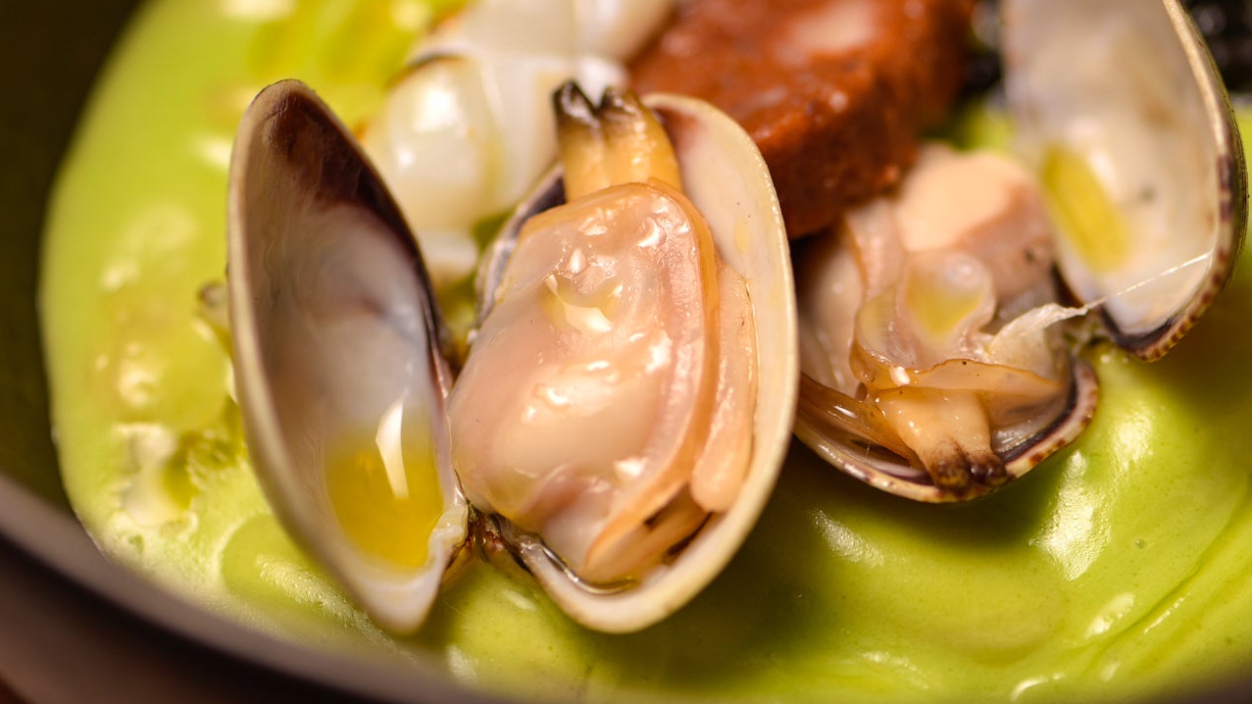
The direct distance between the oil droplet located at (386, 487) and the clam located at (1027, 234) works out to 6 centimeters.
The distance from the camera to the oil droplet located at (386, 487) is 18 centimeters.
